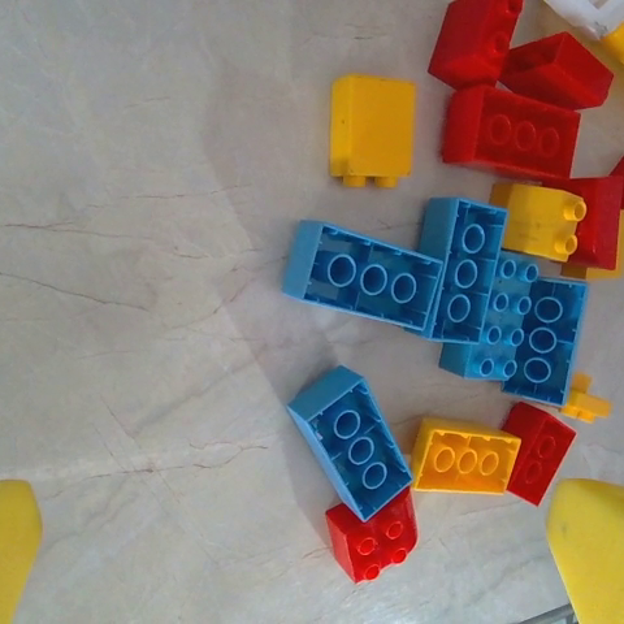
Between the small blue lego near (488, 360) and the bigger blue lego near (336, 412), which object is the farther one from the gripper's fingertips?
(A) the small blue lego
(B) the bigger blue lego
A
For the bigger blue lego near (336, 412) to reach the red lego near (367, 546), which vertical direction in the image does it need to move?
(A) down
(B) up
A
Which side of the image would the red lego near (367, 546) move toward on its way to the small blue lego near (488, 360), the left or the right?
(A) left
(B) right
B
